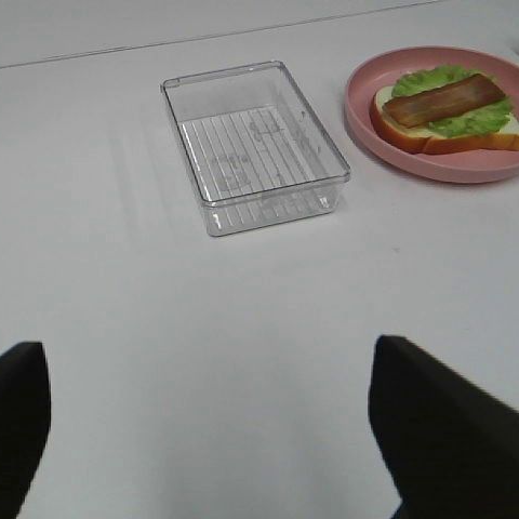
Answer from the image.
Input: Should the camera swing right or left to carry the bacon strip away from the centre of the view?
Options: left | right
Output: left
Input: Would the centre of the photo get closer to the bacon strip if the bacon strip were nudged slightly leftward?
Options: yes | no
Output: yes
